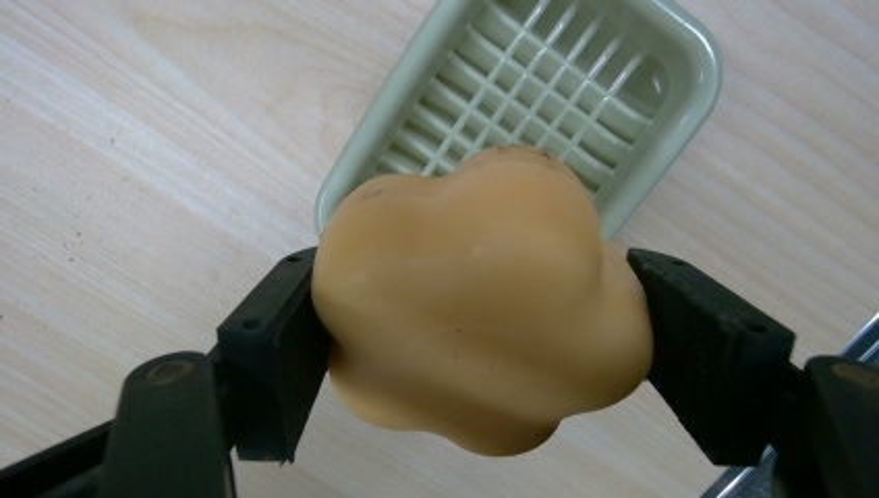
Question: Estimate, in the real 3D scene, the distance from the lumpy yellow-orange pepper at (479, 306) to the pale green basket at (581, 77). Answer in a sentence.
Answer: The distance separating the lumpy yellow-orange pepper at (479, 306) and the pale green basket at (581, 77) is roughly 11.2 cm.

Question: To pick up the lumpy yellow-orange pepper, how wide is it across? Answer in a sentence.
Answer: The physical width of the lumpy yellow-orange pepper comes out to 5.7 cm.

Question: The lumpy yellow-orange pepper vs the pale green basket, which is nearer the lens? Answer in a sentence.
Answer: Between the lumpy yellow-orange pepper and the pale green basket, the one more in the foreground is the lumpy yellow-orange pepper.

